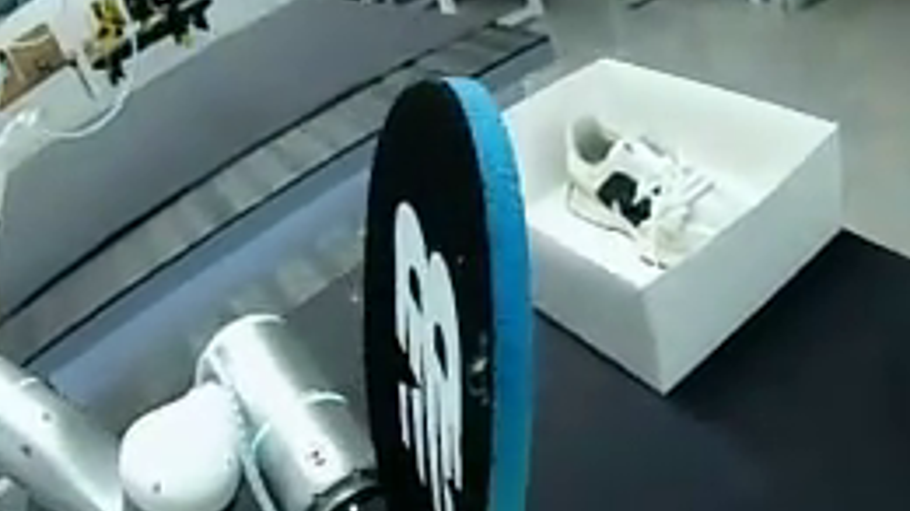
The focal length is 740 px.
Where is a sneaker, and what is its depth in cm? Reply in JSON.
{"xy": [631, 187], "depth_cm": 83.2}
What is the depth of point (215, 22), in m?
3.71
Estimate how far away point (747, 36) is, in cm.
298.5
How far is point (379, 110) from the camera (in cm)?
142.3
